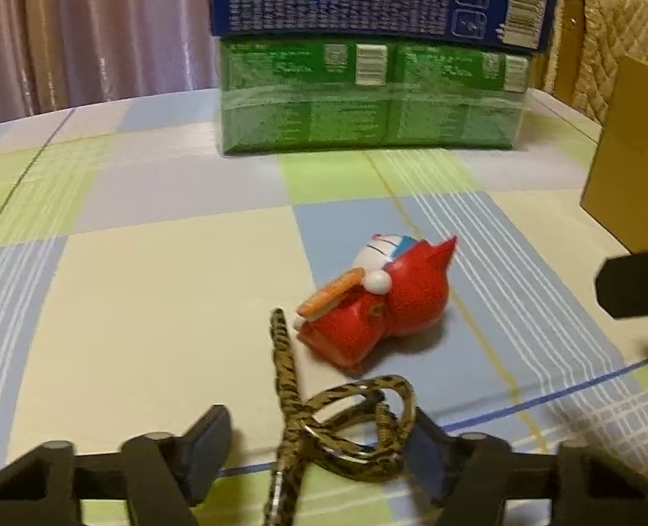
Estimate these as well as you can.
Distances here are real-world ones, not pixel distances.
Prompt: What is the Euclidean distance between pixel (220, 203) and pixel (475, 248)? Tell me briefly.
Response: Close to 16.5 cm.

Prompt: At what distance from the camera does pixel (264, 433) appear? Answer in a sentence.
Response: I'd estimate 16.9 cm.

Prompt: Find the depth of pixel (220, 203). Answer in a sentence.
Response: It's 29.9 cm away.

